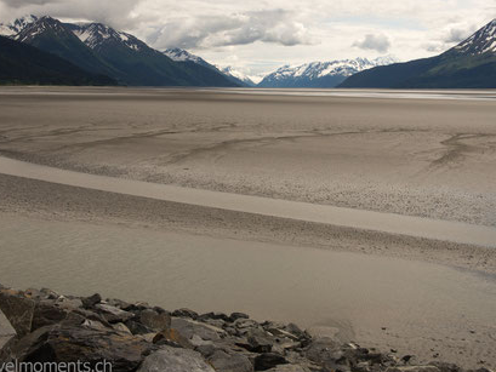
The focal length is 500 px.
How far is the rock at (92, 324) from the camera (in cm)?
602.7
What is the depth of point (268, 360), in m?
6.012
